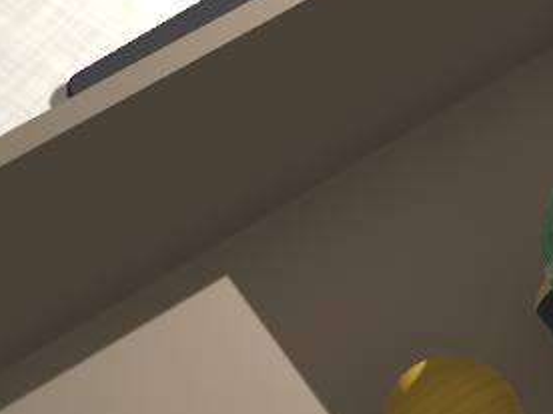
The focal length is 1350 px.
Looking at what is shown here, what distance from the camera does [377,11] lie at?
542mm

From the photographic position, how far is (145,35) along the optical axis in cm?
68.1

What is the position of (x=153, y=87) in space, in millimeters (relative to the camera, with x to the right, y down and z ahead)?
(-44, -43, 479)

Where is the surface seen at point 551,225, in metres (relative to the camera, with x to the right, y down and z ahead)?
(0.106, 0.007, 0.537)

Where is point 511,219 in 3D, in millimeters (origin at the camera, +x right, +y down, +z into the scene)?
(110, 5, 651)

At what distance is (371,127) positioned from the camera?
2.085 feet

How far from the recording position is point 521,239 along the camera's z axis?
64.6 centimetres

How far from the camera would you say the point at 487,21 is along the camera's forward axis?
2.032ft

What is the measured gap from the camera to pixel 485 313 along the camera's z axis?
627 mm

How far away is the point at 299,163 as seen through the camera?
0.62m

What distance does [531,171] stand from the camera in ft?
2.18

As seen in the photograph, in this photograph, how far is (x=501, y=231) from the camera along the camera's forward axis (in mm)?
647
